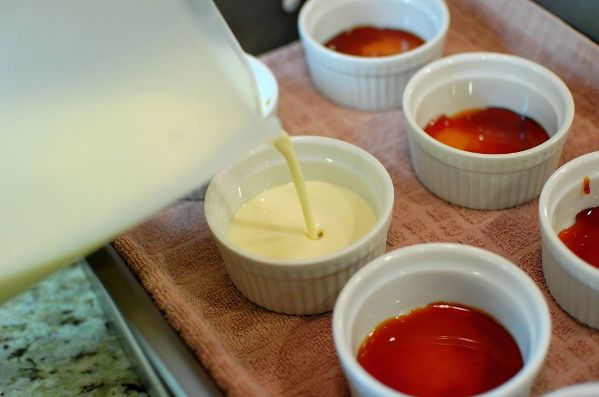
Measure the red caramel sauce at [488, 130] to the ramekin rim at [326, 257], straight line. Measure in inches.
The segment joining the red caramel sauce at [488, 130] and the ramekin rim at [326, 257] has a length of 6in.
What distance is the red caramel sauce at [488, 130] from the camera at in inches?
The red caramel sauce at [488, 130] has a depth from the camera of 22in.
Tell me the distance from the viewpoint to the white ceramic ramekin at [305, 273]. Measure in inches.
By my estimate, the white ceramic ramekin at [305, 273] is 19in from the camera.
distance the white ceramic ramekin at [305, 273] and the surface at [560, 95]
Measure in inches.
The Euclidean distance from the white ceramic ramekin at [305, 273] to the surface at [560, 95] measures 7in.
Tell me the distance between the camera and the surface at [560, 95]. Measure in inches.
The range from the camera to the surface at [560, 95] is 21in.
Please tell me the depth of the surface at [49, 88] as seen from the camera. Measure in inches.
From the lens, the surface at [49, 88] is about 19in away.
